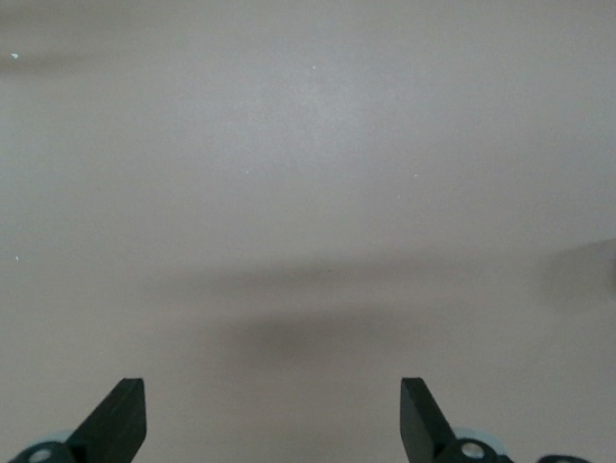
Prompt: Along the viewing direction, how far away is the surface at (487, 159)? Use meters.
Response: 0.527 m

Prompt: Estimate the distance from the camera to the surface at (546, 184). Use meters.
Response: 0.530 m

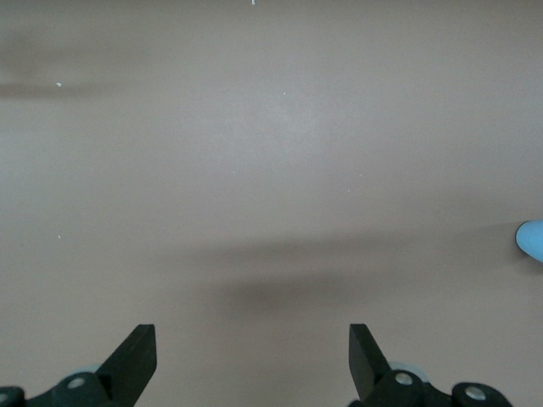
Prompt: Along the viewing direction, how far away is the surface at (385, 298)? Use meters.
Response: 0.552 m

Prompt: Estimate the distance from the camera to the surface at (310, 386). Use meters.
Response: 0.573 m

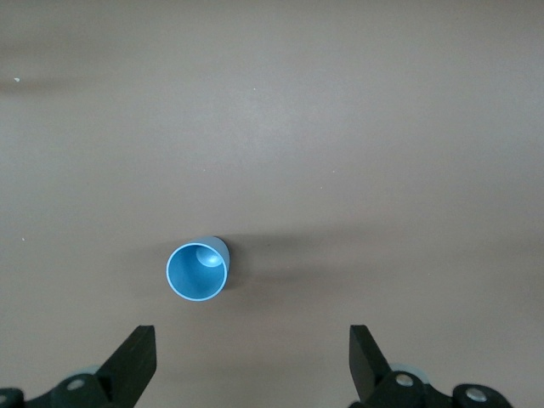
Prompt: Along the viewing direction, how far away is the surface at (314, 384)? Use meters.
Response: 0.573 m

Prompt: Estimate the distance from the camera to the surface at (102, 352). Use meters.
Response: 0.559 m

